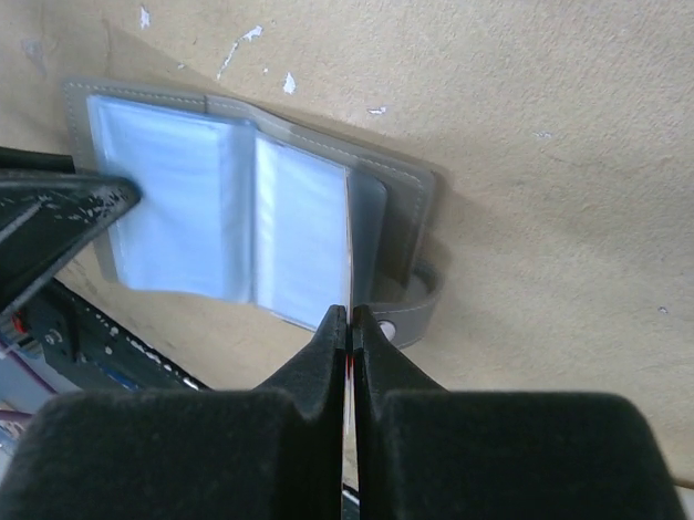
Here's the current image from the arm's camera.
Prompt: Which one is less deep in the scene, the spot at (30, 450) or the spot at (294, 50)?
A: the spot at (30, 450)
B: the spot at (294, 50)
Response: A: the spot at (30, 450)

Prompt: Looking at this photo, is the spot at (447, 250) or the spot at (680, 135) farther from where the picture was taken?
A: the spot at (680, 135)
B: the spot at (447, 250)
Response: B: the spot at (447, 250)

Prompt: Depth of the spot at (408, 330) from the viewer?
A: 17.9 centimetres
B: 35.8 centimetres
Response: A: 17.9 centimetres

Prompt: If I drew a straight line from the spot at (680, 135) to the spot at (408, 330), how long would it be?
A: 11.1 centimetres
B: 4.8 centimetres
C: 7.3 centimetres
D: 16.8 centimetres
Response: A: 11.1 centimetres

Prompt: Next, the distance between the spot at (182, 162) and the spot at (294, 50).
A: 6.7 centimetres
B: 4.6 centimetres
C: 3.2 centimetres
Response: A: 6.7 centimetres

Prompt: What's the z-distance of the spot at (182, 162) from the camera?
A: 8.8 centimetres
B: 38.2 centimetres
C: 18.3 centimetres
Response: C: 18.3 centimetres

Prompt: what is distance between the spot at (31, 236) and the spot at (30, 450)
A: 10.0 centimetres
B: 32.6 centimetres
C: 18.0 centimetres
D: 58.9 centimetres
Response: C: 18.0 centimetres

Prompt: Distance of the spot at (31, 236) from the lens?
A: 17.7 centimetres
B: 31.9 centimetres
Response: A: 17.7 centimetres

